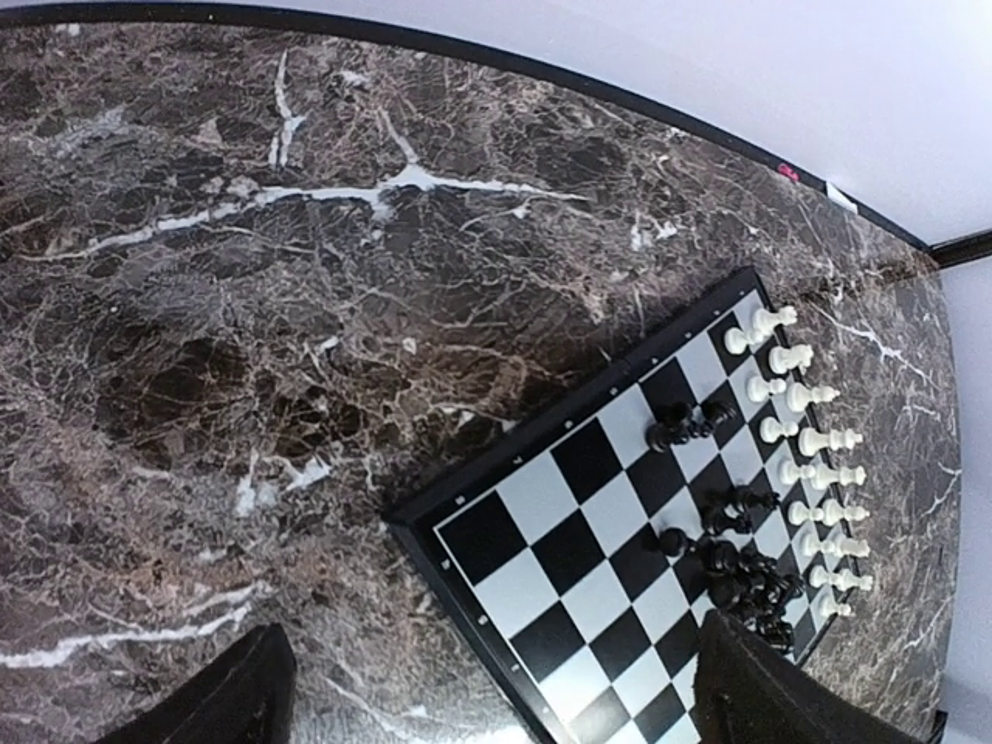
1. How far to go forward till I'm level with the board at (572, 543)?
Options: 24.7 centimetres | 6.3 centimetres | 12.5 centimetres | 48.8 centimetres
12.5 centimetres
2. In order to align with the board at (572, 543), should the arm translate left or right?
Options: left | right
right
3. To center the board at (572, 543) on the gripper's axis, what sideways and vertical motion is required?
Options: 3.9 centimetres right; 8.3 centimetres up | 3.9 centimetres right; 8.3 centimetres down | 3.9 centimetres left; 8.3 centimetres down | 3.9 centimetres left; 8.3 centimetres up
3.9 centimetres right; 8.3 centimetres down
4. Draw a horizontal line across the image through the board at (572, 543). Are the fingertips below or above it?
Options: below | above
below
